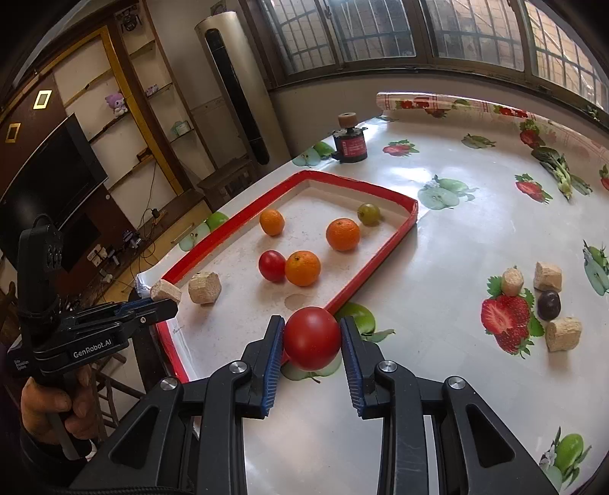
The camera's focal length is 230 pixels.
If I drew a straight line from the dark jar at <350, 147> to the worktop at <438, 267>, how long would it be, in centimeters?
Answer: The distance is about 27.9 cm.
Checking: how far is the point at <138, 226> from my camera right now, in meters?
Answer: Roughly 1.659 m from the viewpoint.
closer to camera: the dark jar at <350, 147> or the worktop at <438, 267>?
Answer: The nearer one is the worktop.
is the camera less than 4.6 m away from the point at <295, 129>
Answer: yes
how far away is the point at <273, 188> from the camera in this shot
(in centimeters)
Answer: Depth: 34.3 cm.
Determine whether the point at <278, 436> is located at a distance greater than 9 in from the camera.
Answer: no
